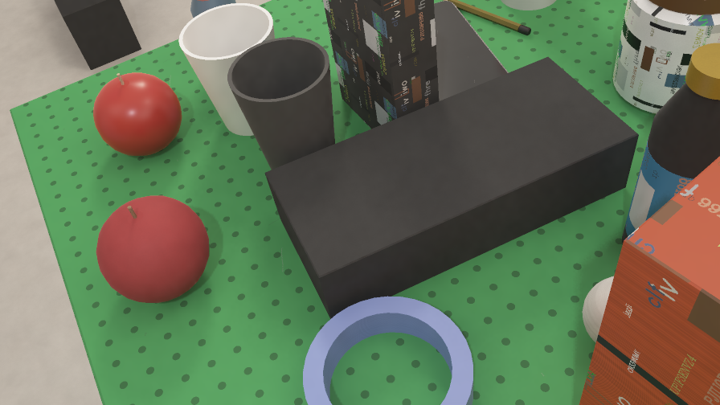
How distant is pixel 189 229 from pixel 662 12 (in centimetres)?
36.1

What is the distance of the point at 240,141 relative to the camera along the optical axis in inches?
22.61

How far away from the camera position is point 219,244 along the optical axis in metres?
0.501

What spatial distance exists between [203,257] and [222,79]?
0.493 ft

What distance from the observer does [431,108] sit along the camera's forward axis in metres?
0.489

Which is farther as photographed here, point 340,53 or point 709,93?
point 340,53

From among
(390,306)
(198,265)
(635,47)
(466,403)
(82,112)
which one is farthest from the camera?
(82,112)

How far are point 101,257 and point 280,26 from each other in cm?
34.1

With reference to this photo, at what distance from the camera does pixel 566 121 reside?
0.462 m

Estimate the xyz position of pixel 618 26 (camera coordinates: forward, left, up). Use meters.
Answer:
(0.612, -0.237, 0.162)

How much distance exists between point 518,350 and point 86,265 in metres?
0.322

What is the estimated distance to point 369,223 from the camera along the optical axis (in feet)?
1.393

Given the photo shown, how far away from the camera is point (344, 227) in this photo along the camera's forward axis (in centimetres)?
42.6

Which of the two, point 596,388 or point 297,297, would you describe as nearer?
point 596,388

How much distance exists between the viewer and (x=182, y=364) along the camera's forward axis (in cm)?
43.7

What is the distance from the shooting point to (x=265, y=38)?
0.514 m

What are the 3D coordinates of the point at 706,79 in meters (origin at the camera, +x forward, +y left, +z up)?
(0.333, -0.174, 0.061)
